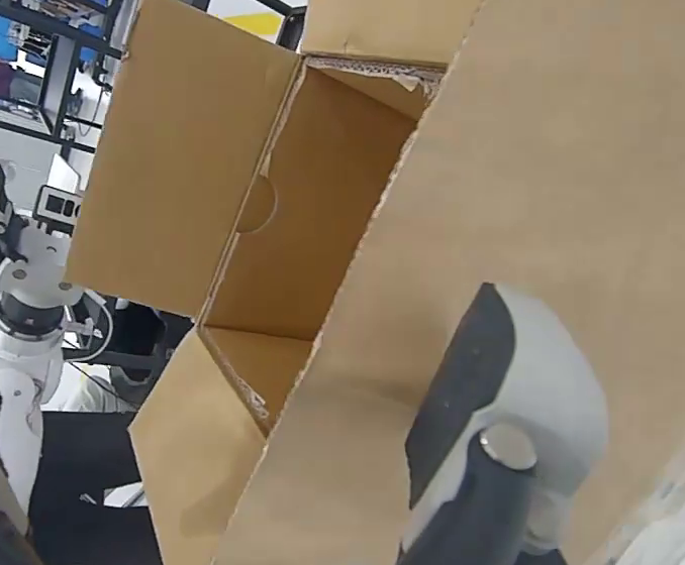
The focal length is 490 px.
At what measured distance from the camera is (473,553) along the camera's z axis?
2.66 inches

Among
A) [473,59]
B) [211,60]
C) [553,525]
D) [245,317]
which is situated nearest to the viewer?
[553,525]

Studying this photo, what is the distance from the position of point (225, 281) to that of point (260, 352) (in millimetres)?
64

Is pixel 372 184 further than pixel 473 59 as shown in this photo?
Yes

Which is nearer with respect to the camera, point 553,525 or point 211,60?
point 553,525

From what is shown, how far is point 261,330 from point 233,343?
0.136ft

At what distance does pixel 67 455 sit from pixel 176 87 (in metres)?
0.667

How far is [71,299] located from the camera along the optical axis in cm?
40.2

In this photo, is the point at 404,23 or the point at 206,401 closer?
the point at 404,23

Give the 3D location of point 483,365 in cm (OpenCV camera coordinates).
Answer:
(2.3, 1.5, 9.0)

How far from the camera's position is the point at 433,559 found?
2.63 inches

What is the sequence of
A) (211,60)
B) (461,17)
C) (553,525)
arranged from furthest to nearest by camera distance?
(211,60) > (461,17) > (553,525)

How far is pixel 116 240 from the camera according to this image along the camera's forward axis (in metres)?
0.348

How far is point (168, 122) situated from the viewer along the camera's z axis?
33.5cm

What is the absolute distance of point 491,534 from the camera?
6.9cm

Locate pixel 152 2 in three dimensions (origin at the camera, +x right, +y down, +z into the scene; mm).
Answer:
(-125, -185, 298)

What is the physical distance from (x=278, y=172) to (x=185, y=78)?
10.1cm

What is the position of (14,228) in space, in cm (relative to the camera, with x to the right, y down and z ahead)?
(-26.6, -4.0, 35.3)

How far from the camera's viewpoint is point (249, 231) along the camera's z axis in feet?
1.294

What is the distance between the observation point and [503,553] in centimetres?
6.9

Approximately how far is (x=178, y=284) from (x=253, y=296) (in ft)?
0.218

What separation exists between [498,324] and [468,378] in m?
0.011

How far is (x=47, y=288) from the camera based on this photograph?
1.254 feet
